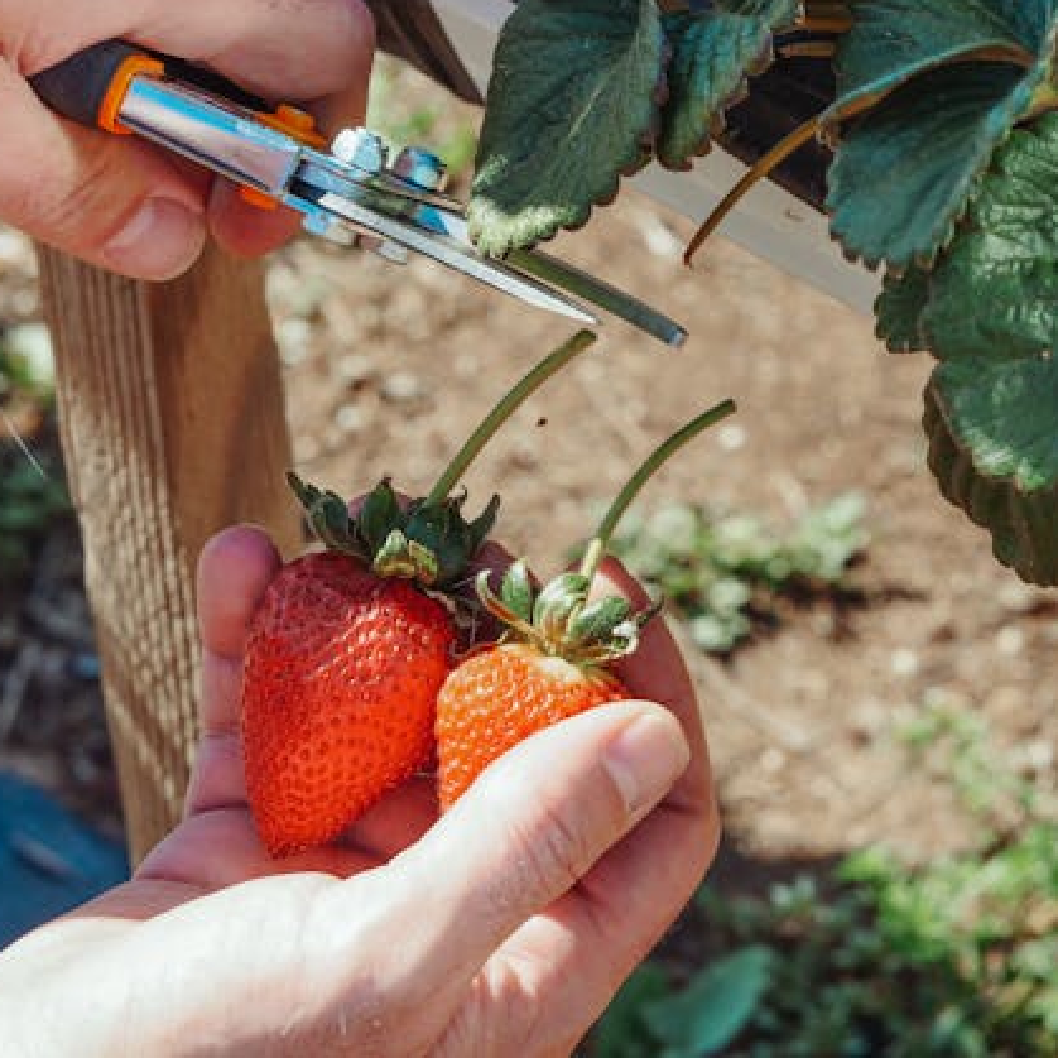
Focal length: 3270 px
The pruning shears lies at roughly 595 millimetres from the camera.
